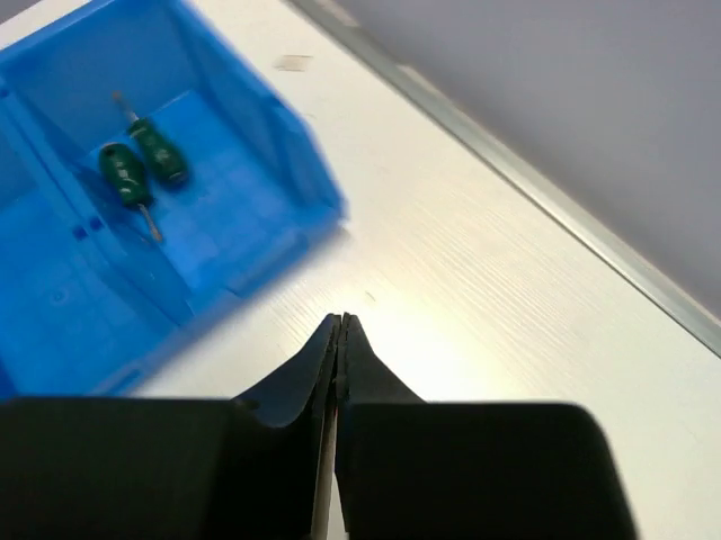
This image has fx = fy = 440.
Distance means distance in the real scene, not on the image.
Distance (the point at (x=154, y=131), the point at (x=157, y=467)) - 422 millimeters
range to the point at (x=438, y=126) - 416 millimeters
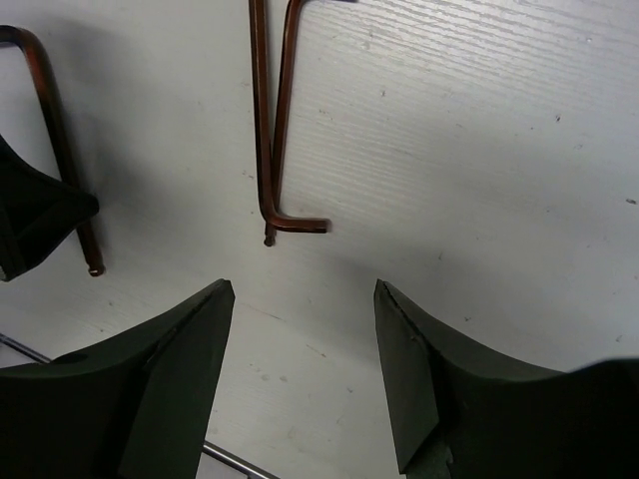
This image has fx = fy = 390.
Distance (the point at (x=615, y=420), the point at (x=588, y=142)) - 180 millimeters
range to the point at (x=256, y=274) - 261 millimeters
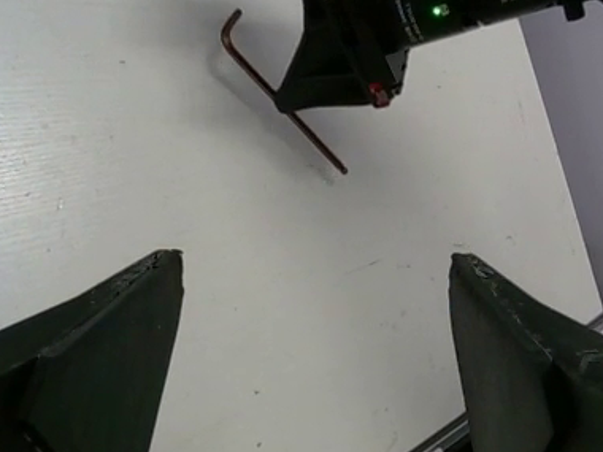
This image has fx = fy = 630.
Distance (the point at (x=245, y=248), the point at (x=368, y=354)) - 140 millimeters
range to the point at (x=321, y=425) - 469 millimeters
